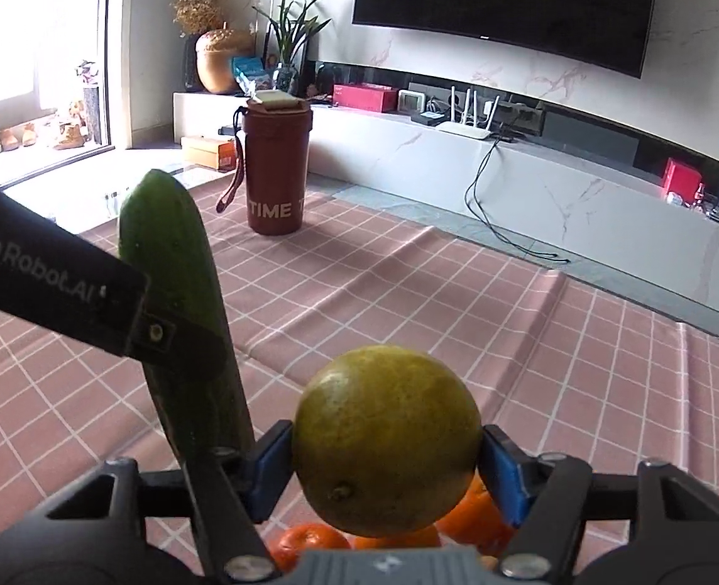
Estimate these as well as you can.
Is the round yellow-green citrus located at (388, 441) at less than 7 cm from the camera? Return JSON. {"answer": false}
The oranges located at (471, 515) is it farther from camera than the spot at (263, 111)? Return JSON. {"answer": false}
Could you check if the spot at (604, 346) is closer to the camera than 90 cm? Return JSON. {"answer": true}
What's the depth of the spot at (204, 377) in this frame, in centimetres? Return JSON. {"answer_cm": 15.3}
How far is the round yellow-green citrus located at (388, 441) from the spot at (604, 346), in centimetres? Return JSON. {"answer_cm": 39.7}
